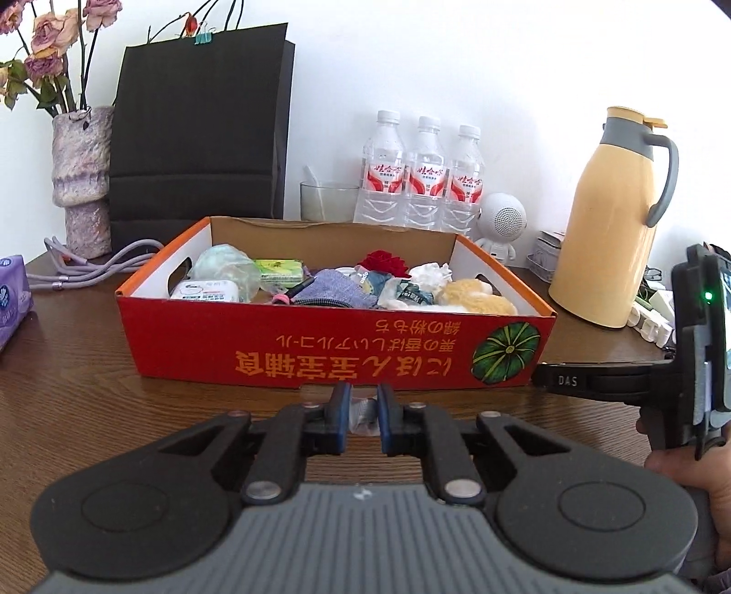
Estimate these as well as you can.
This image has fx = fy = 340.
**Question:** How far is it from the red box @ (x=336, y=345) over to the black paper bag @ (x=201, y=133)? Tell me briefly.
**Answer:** About 33.4 centimeters, straight-line.

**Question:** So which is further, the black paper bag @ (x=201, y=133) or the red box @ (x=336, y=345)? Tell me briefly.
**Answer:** Farther: the black paper bag

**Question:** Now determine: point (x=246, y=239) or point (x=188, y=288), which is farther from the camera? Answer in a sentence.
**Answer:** Point (x=246, y=239) is farther.

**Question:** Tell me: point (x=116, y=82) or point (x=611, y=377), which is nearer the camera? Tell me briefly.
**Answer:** Point (x=611, y=377), I think.

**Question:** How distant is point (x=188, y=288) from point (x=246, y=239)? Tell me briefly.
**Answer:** Around 15.1 centimeters.

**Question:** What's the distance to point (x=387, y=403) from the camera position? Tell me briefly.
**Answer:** Looks like 11.2 centimeters.

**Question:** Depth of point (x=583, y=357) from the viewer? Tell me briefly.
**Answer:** Maybe 32.3 centimeters.

